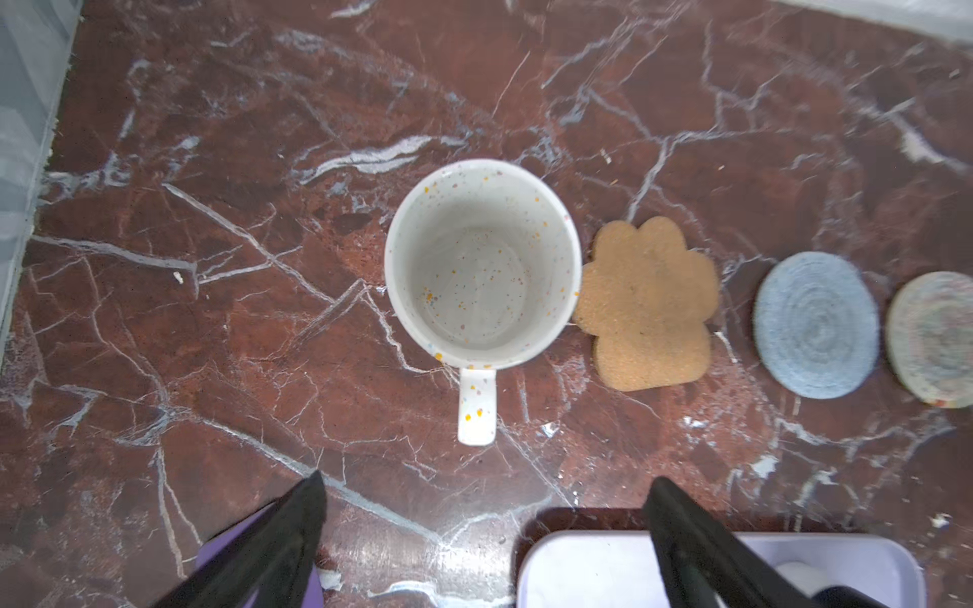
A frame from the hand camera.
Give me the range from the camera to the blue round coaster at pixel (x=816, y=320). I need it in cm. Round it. about 27 cm
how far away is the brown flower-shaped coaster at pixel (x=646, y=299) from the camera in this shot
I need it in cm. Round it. about 26 cm
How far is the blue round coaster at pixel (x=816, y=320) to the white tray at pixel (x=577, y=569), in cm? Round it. about 26 cm
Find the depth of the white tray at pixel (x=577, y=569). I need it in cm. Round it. about 24 cm
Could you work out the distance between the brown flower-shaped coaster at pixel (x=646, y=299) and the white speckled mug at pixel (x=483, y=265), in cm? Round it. about 13 cm
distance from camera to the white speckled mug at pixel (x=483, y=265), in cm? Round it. about 24 cm
